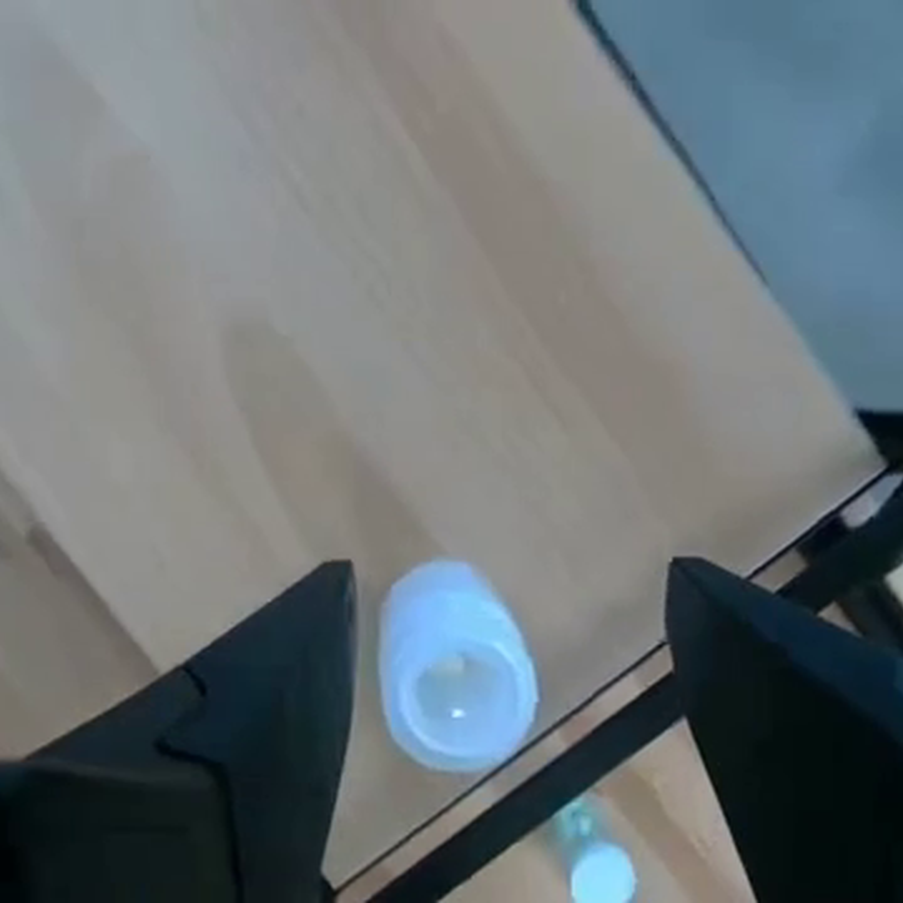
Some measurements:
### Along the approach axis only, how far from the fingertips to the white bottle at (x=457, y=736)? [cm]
4.1 centimeters

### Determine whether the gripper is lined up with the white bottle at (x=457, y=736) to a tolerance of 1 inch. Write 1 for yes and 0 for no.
0

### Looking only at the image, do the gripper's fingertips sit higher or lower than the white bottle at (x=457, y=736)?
higher

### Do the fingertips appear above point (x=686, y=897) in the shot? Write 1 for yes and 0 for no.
1

